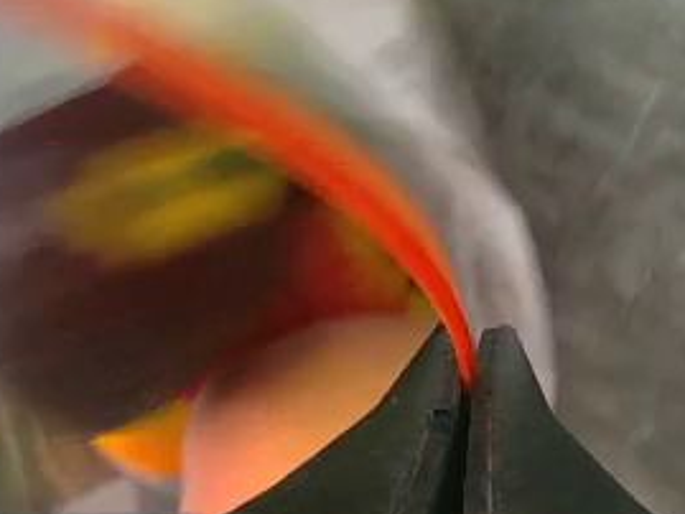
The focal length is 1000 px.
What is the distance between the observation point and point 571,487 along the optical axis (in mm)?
84

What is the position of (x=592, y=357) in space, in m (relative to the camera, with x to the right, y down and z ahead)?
(0.068, 0.028, 0.269)

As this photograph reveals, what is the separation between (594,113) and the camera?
0.241 meters

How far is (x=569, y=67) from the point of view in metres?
0.243

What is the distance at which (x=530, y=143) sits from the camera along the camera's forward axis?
261mm

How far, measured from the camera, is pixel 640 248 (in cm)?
24.4

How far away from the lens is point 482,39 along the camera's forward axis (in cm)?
26.3

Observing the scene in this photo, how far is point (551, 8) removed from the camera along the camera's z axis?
24.1cm

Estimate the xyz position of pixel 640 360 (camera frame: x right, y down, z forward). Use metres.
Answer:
(0.078, 0.027, 0.256)

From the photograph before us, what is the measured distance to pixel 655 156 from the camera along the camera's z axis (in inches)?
9.09

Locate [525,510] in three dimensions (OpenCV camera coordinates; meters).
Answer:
(0.015, 0.020, 0.080)

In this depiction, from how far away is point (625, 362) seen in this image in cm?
26.1
